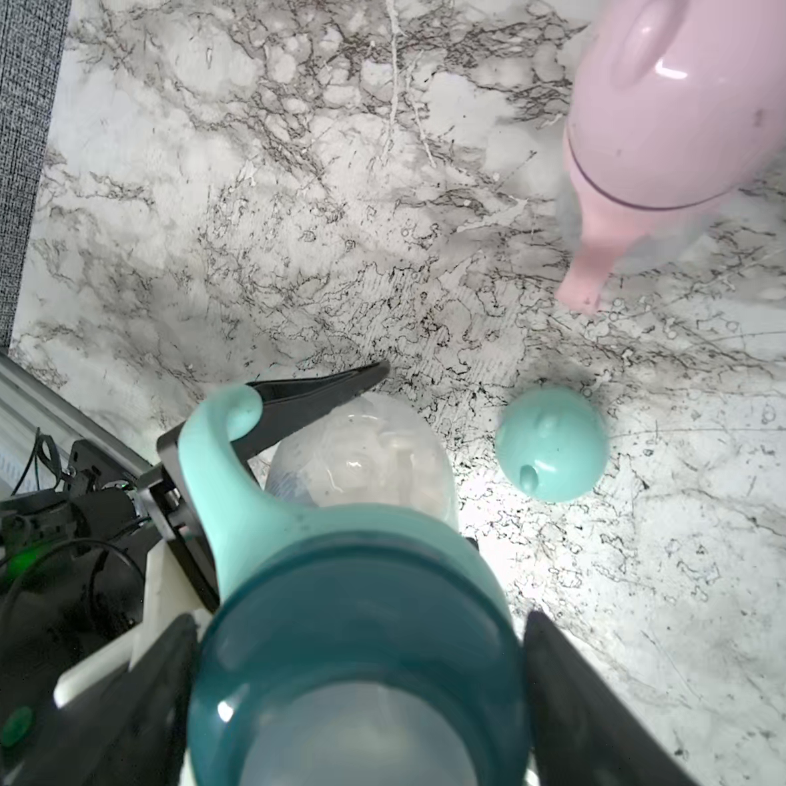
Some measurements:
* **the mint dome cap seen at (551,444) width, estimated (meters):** 0.065
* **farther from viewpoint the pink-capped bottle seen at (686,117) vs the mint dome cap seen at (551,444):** mint dome cap
